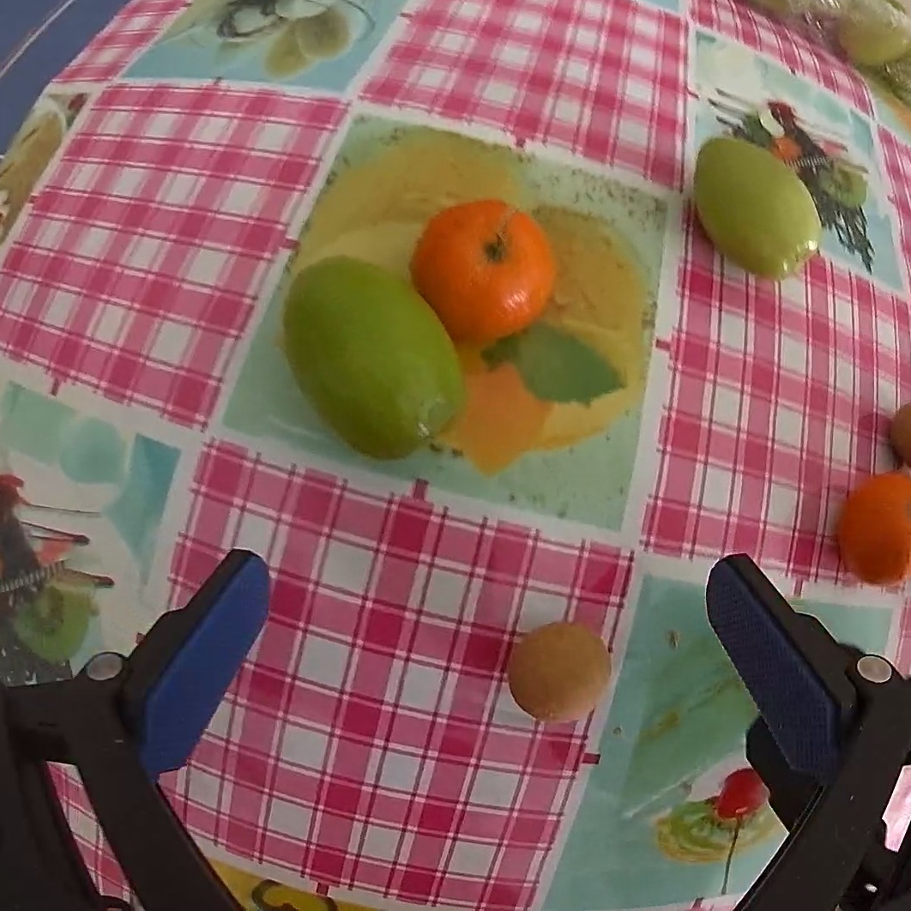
The camera is separated from the green fruit seen at (368,351) by 111 mm.
The distance of the green fruit seen at (368,351) from the small round brown kiwi seen at (558,665) is about 82 mm.
Side to side, the width of the green fruit seen at (368,351) is about 34 mm.
